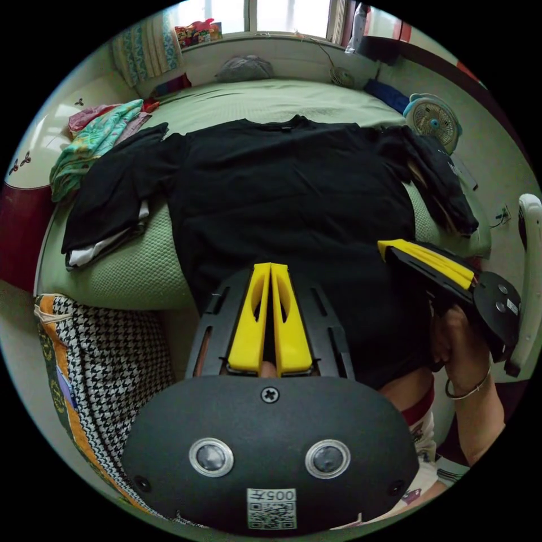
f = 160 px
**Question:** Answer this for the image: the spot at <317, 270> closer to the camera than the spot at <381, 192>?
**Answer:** yes

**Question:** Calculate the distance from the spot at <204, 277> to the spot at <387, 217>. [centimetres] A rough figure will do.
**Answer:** 33

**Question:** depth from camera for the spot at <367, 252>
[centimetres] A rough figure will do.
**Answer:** 22

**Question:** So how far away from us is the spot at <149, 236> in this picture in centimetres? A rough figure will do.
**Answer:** 24

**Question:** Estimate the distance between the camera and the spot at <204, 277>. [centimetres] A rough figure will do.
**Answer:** 23

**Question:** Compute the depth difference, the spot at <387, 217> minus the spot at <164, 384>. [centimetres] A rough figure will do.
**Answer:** -26

